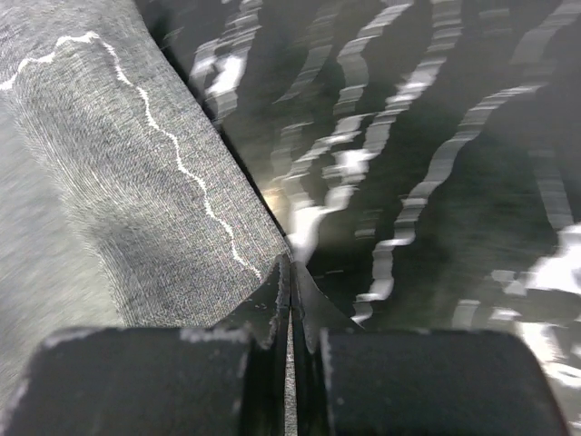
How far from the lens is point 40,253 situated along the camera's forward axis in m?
0.181

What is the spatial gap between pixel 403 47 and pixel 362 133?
0.116 feet

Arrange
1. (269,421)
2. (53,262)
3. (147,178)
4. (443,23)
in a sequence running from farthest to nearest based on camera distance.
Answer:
(53,262), (147,178), (443,23), (269,421)

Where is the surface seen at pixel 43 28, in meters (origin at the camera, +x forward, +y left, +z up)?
(0.157, 0.112, 0.086)

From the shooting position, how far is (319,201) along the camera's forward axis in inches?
5.81

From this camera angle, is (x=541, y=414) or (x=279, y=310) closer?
(x=541, y=414)

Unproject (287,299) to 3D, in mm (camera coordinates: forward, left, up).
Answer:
(103, 2, -22)

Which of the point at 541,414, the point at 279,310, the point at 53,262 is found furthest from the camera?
the point at 53,262

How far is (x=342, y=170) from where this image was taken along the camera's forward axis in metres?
0.144

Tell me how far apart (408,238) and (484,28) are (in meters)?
0.082

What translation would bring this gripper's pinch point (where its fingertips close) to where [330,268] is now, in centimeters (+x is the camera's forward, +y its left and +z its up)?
(0.0, -1.7, 0.0)

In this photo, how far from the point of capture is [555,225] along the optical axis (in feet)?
0.421

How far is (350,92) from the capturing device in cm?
14.1

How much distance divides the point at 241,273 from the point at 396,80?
10.0 cm

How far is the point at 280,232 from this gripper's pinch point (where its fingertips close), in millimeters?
16

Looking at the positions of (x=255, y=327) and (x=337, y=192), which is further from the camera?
(x=337, y=192)

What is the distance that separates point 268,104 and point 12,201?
0.476 feet

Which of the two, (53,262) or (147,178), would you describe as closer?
(147,178)

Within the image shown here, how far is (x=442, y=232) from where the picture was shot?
0.138m

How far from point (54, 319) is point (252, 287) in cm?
11.3

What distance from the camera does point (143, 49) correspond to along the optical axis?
0.509 feet

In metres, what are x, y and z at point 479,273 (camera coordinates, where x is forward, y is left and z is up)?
(0.136, -0.071, -0.020)

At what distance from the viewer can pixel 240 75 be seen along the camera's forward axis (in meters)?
0.150

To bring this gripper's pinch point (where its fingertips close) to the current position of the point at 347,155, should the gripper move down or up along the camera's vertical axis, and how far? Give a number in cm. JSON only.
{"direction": "up", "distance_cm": 4.6}

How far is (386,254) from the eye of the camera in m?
0.143

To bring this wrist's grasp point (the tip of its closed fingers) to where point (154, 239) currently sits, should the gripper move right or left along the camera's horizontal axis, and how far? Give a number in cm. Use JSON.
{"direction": "left", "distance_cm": 5.9}

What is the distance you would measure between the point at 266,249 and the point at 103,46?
11.3 centimetres
